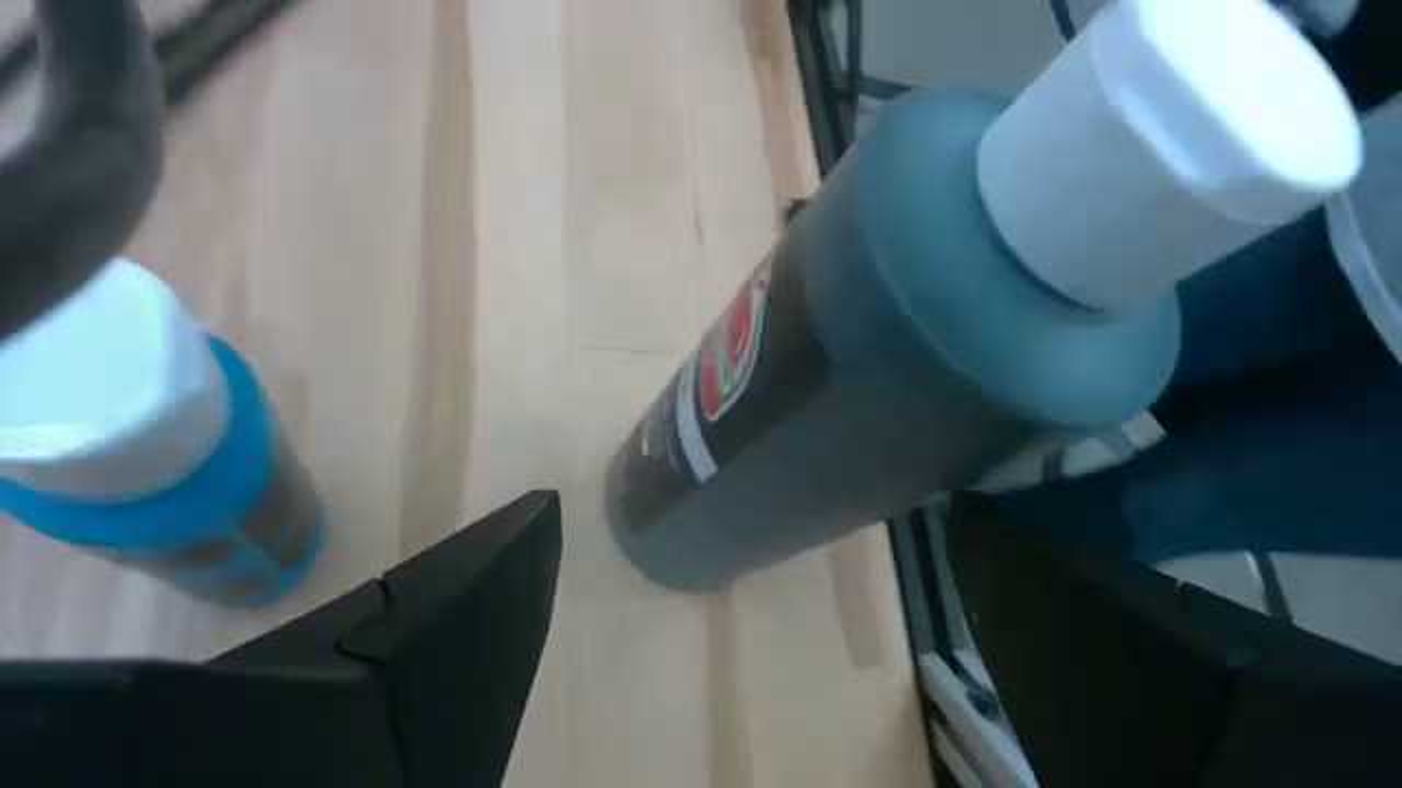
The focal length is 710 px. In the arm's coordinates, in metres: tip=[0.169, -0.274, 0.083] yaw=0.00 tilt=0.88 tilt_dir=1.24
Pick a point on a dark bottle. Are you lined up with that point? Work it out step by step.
Dark bottle: pixel (879, 375)
Where the gripper would land if lowered vertically: (620, 622)
Gap right in the image ≈ 0.000 m
Gap up in the image ≈ 0.009 m
Image right, in the arm's axes = (cos(yaw), sin(yaw)) = (cos(0.00), sin(0.00)) = (1.000, 0.000)
Image up, in the arm's axes = (-sin(yaw), cos(yaw)) = (0.000, 1.000)
Move = gap right × image right + gap up × image up = 0.000 × (1.000, 0.000) + 0.009 × (0.000, 1.000) = (0.000, 0.009) m
New position = tip + move = (0.169, -0.274) + (0.000, 0.009) = (0.169, -0.265) m
Distance to move = √(0.000² + 0.009²) = 0.009 m
Lined up (within 0.02 m)? 0.009 < 0.02, so yes
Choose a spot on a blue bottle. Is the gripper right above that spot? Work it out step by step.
Blue bottle: pixel (152, 447)
Where the gripper would land if lowered vertically: (620, 622)
Gap right in the image ≈ -0.081 m
Gap up in the image ≈ 0.001 m
Image right, in the arm's axes = (cos(yaw), sin(yaw)) = (cos(0.00), sin(0.00)) = (1.000, 0.000)
Image up, in the arm's axes = (-sin(yaw), cos(yaw)) = (0.000, 1.000)
Move = gap right × image right + gap up × image up = -0.081 × (1.000, 0.000) + 0.001 × (0.000, 1.000) = (-0.081, 0.001) m
New position = tip + move = (0.169, -0.274) + (-0.081, 0.001) = (0.088, -0.273) m
Distance to move = √((-0.081)² + 0.001²) = 0.081 m
Lined up (within 0.02 m)? 0.081 ≥ 0.02, so no
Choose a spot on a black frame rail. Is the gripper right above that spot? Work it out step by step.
Black frame rail: pixel (945, 655)
Where the gripper would land if lowered vertically: (620, 622)
Gap right in the image ≈ 0.101 m
Gap up in the image ≈ -0.005 m
Image right, in the arm's axes = (cos(yaw), sin(yaw)) = (cos(0.00), sin(0.00)) = (1.000, 0.000)
Image up, in the arm's axes = (-sin(yaw), cos(yaw)) = (0.000, 1.000)
Move = gap right × image right + gap up × image up = 0.101 × (1.000, 0.000) + (-0.005) × (0.000, 1.000) = (0.101, -0.005) m
New position = tip + move = (0.169, -0.274) + (0.101, -0.005) = (0.270, -0.279) m
Distance to move = √(0.101² + (-0.005)²) = 0.101 m
Lined up (within 0.02 m)? 0.101 ≥ 0.02, so no
